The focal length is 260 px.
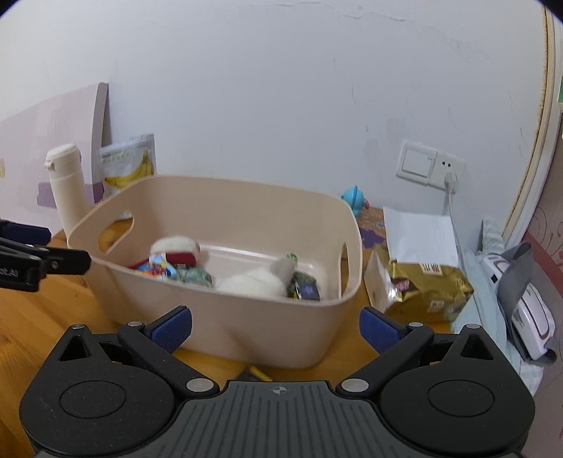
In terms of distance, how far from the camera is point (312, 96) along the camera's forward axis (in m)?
0.492

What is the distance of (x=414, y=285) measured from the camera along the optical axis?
278 millimetres

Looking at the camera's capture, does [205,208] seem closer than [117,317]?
No

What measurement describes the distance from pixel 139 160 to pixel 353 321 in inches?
18.29

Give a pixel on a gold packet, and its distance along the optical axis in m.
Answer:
(429, 289), 0.276 m

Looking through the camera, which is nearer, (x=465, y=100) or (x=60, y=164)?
(x=60, y=164)

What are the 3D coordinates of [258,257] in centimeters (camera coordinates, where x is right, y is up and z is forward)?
(-3.2, -1.4, 39.1)

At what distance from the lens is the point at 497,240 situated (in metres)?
0.531

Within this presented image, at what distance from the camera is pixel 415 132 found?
1.601 ft

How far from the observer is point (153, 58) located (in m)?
0.470

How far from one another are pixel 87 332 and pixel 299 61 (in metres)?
0.577

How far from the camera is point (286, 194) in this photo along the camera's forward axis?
0.342m

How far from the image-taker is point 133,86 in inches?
20.29

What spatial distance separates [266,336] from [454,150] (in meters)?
0.587

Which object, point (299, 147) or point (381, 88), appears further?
point (299, 147)

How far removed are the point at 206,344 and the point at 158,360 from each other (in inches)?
7.07

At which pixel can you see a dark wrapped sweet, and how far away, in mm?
(304, 287), 280 mm

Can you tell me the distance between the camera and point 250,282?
0.909ft

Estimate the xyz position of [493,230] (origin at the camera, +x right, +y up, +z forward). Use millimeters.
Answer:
(585, 47, 541)
